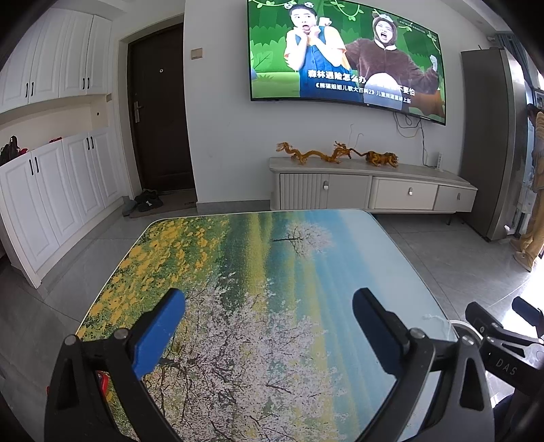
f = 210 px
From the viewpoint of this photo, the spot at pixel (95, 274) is 38 inches away.
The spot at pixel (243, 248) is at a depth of 15 inches.
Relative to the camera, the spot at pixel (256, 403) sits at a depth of 6 inches.
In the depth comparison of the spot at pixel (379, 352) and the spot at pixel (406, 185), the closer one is the spot at pixel (379, 352).
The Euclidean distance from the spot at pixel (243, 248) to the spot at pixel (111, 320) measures 11 inches.
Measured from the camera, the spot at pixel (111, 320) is 9 inches away.
